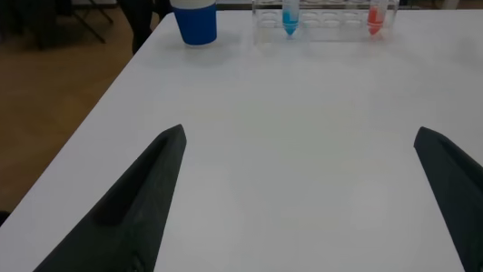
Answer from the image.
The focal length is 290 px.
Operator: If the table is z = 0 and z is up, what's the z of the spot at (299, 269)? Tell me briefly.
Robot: Measured up from the table, the spot at (299, 269) is at 0.0 centimeters.
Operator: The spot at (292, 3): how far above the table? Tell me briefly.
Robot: Relative to the table, the height of the spot at (292, 3) is 6.5 centimeters.
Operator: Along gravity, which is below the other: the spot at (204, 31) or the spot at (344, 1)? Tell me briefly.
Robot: Of the spot at (204, 31) and the spot at (344, 1), the spot at (204, 31) is lower.
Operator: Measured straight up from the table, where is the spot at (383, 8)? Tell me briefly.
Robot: Measured up from the table, the spot at (383, 8) is at 5.6 centimeters.
